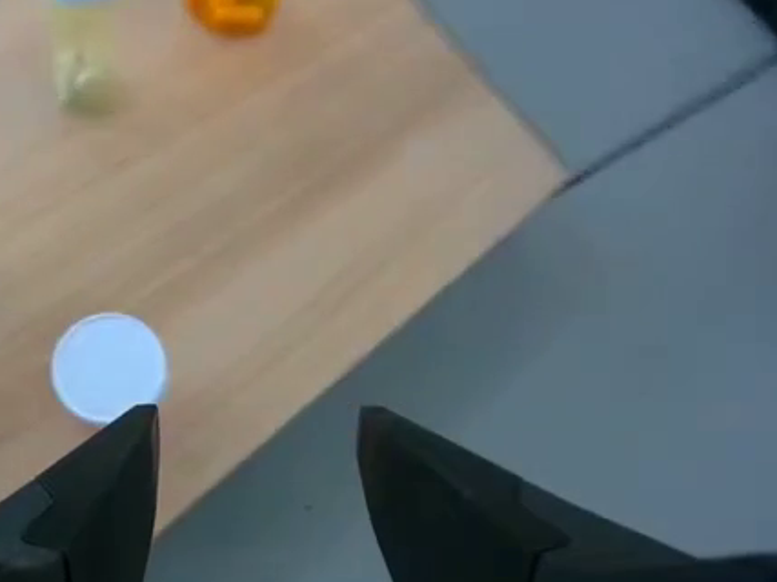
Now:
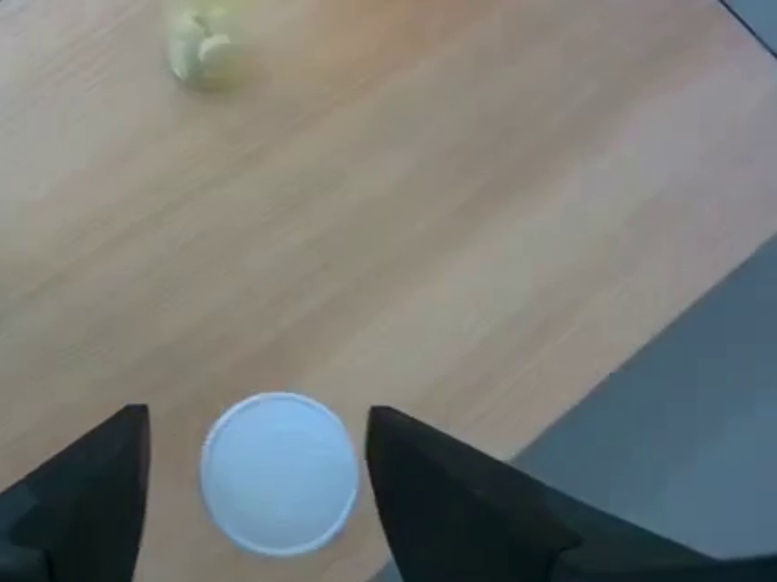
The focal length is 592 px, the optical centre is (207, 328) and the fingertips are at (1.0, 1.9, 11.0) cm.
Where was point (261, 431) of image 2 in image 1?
[98, 343]
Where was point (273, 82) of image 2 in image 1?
[138, 107]
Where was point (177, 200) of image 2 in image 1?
[60, 197]
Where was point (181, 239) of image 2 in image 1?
[62, 227]
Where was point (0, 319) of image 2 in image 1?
out of view
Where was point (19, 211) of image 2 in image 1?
out of view
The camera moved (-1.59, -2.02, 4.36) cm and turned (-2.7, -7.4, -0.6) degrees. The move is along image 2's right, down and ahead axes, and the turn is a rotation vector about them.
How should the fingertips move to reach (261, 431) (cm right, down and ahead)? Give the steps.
Match in image 1: (98, 343)
Lens distortion: small
Corrected for the turn = (98, 343) rotated by (2.7, 7.4, 0.6) degrees = (176, 314)
Shift in y = 314 − 431 = -117 px
Pixels from centre = 314 − 328 = -14 px
Depth = (focal length × move down − pixels from centre × move ahead) / shift = (592 × (-2.02) − (-14) × 4.36) / (-117) = (-1195.84 − (-61.04)) / (-117) = -1134.8 / (-117) = 9.7 cm
Right of the camera = (x − centre x) × depth / focal length = (261 − 207) × 9.7 / 592 = 0.9 cm
Down from the camera = (y − centre y) × depth / focal length = (431 − 328) × 9.7 / 592 = 1.7 cm
Offset = (right, down, depth) − fingertips = (0.9, 1.7, 9.7) − (1.0, 1.9, 11.0) = (-0.1, -0.2, -1.3) cm
Between the fingers? yes
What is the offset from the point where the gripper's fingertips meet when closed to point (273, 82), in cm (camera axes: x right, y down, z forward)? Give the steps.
Match in image 1: (138, 107)
Lens distortion: small
Corrected for the turn = (138, 107) rotated by (2.7, 7.4, 0.6) degrees = (217, 76)
Shift in x = 217 − 273 = -56 px
Pixels from centre = 217 − 207 = 10 px
Depth = (focal length × move right − pixels from centre × move ahead) / shift = (592 × (-1.59) − 10 × 4.36) / (-56) = (-941.28 − 43.6) / (-56) = -984.88 / (-56) = 17.6 cm
Right of the camera = (x − centre x) × depth / focal length = (273 − 207) × 17.6 / 592 = 2.0 cm
Down from the camera = (y − centre y) × depth / focal length = (82 − 328) × 17.6 / 592 = -7.3 cm
Offset = (right, down, depth) − fingertips = (2.0, -7.3, 17.6) − (1.0, 1.9, 11.0) = (1.0, -9.2, 6.6) cm
Between the fingers? no
